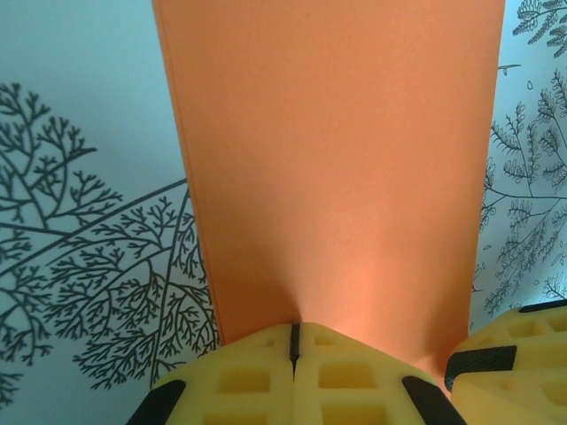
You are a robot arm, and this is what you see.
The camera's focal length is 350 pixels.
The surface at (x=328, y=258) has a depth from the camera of 92 mm.
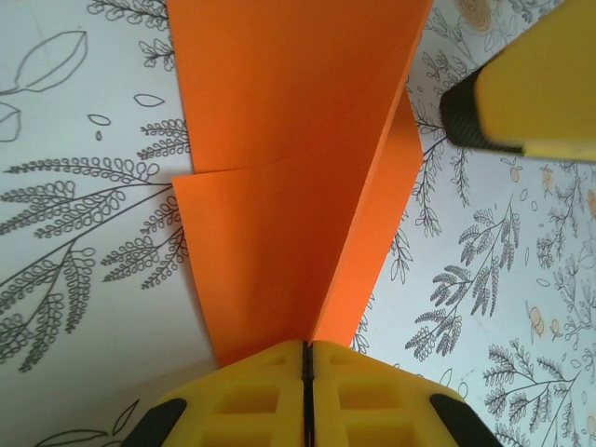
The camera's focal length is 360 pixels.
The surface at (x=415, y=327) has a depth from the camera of 129 mm.
